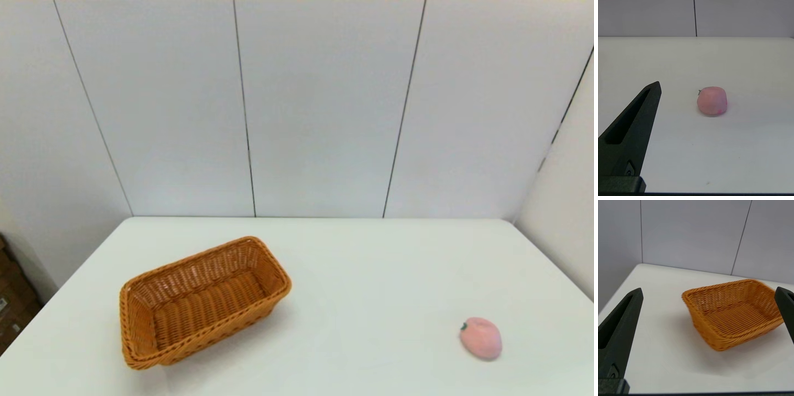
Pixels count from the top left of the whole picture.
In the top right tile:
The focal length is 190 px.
Jaw opening for the peach at (x=712, y=100) (centimeters)? Just the number.
=> 6.5
Quick one: depth of the peach at (x=712, y=100) (centimeters)? Just the number.
=> 38.1
How distant is the peach at (x=712, y=100) from the table at (x=748, y=150) (centimeters)? Just the number.
=> 12.0
